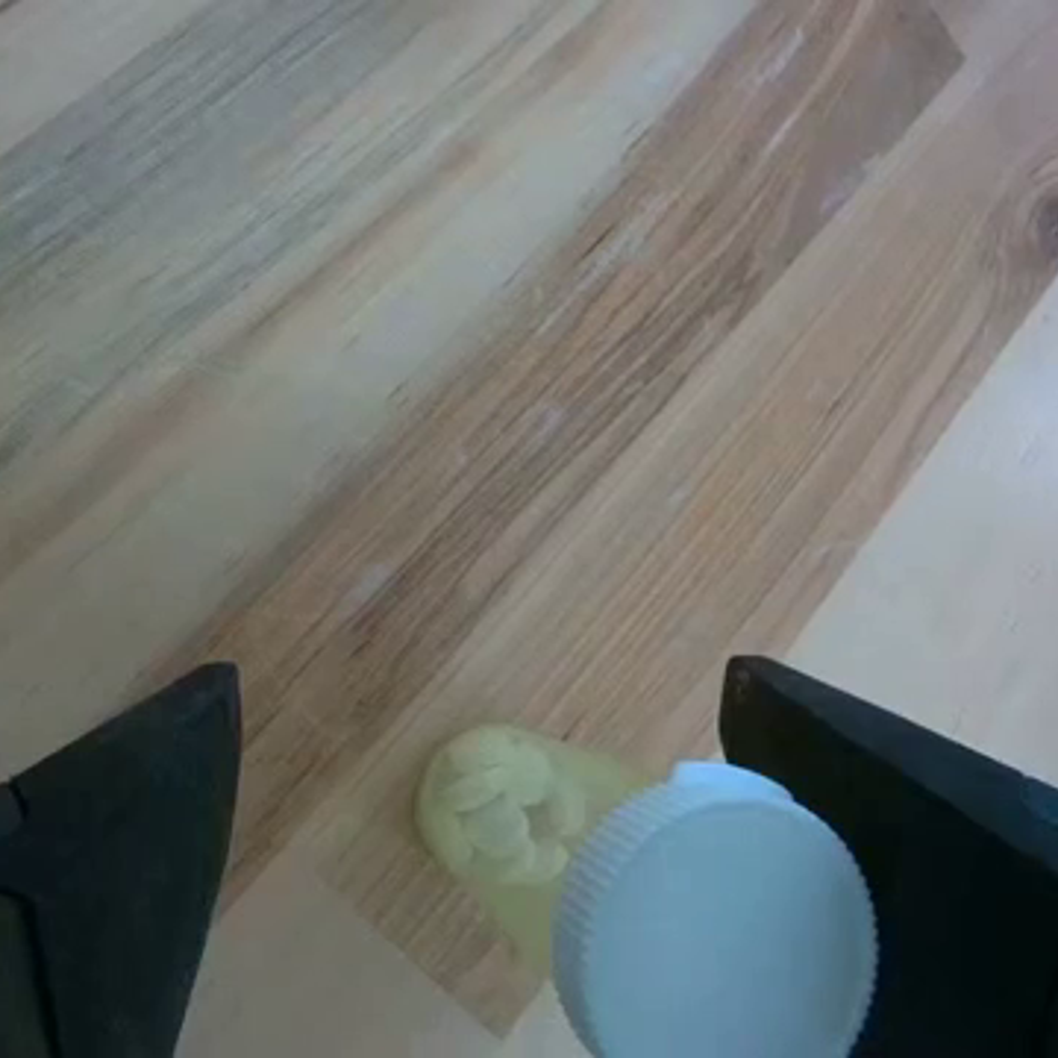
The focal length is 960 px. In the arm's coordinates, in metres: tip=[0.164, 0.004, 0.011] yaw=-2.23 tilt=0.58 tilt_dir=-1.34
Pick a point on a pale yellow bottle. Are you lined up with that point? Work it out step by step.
Pale yellow bottle: pixel (709, 918)
Going straight down, the gripper lands at: (403, 690)
Gap right in the image ≈ -0.004 m
Gap up in the image ≈ -0.012 m
Image right, in the arm's axes = (cos(yaw), sin(yaw)) = (cos(-2.23), sin(-2.23)) = (-0.612, -0.790)
Image up, in the arm's axes = (-sin(yaw), cos(yaw)) = (0.790, -0.612)
Move = gap right × image right + gap up × image up = -0.004 × (-0.612, -0.790) + (-0.012) × (0.790, -0.612) = (-0.007, 0.011) m
Target = tip + move = (0.164, 0.004) + (-0.007, 0.011) = (0.157, 0.015) m
Length of the move = √((-0.007)² + 0.011²) = 0.013 m
Lined up (within 0.02 m)? 0.013 < 0.02, so yes
